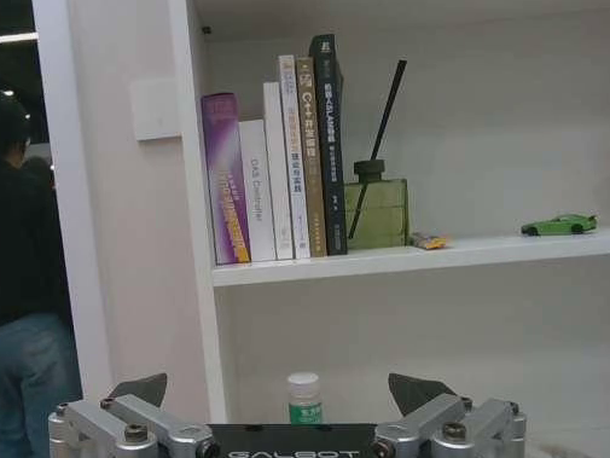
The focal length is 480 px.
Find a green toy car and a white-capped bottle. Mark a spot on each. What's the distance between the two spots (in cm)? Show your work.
Green toy car: pixel (561, 225), depth ~ 59.1 cm
White-capped bottle: pixel (303, 398), depth ~ 56.4 cm
Offset across the image ~ 38.7 cm
Depth offset = 59.1 - 56.4 = 2.7 cm
Straight-line distance = sqrt(offset across the image**2 + depth offset**2) = sqrt(38.7**2 + 2.7**2) = 38.8 cm
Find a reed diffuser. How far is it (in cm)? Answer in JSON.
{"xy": [373, 208], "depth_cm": 63.2}
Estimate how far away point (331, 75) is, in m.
0.553
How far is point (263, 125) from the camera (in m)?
0.565
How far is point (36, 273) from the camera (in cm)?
134.4
